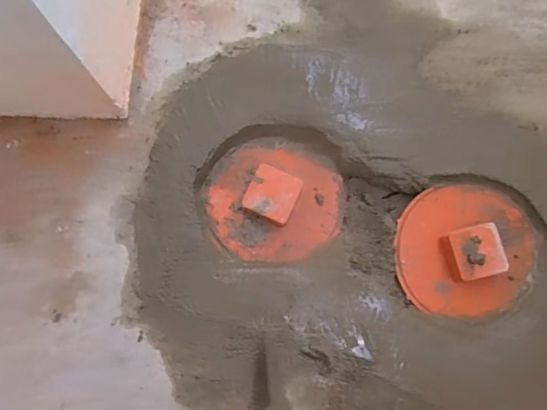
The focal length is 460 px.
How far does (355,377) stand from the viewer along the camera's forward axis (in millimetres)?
499

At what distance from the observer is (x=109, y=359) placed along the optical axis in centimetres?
50.2

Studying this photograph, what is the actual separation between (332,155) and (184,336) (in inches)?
10.66

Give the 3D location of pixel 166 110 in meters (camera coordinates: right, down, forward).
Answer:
(-0.129, -0.114, 0.556)

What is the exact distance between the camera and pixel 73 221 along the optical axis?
0.532m

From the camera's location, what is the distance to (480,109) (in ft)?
1.853

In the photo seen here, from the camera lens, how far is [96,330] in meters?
0.507

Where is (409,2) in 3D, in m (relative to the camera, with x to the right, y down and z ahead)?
(0.174, -0.258, 0.589)

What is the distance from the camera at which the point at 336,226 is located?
1.805 feet

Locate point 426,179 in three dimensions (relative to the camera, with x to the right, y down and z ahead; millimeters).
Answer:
(183, -30, 551)

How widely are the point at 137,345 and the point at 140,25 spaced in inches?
15.05

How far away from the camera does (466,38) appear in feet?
1.903

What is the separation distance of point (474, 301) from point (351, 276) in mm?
151

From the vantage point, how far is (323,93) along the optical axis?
56.0 cm

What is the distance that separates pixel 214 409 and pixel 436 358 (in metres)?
0.248

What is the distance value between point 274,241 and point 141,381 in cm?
21.2

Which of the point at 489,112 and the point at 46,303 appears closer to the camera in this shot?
the point at 46,303

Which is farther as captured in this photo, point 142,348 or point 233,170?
point 233,170

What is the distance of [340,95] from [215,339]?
0.319 meters

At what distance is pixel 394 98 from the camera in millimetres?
562
